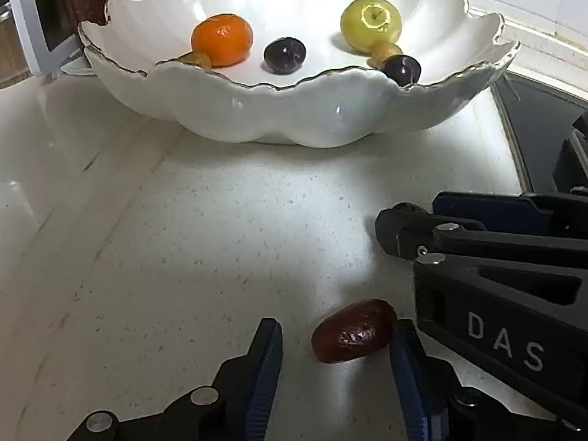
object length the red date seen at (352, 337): 3 centimetres
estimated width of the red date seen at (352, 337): 2 centimetres
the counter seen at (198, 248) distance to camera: 15 centimetres
